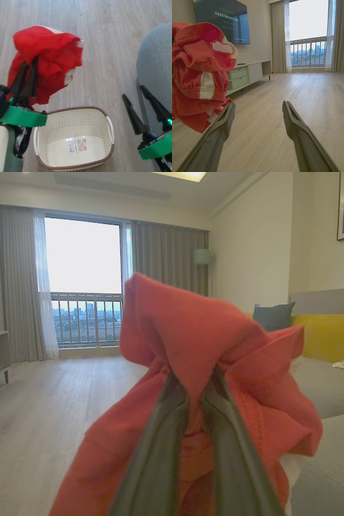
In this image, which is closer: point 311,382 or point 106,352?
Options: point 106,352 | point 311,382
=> point 311,382
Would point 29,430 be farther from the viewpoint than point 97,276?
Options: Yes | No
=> No
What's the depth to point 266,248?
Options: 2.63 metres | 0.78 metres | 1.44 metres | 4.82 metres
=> 2.63 metres
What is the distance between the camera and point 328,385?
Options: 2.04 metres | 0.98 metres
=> 0.98 metres
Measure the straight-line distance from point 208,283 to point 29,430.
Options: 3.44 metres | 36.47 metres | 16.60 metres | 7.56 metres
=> 3.44 metres
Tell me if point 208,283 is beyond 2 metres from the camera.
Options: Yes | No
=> Yes
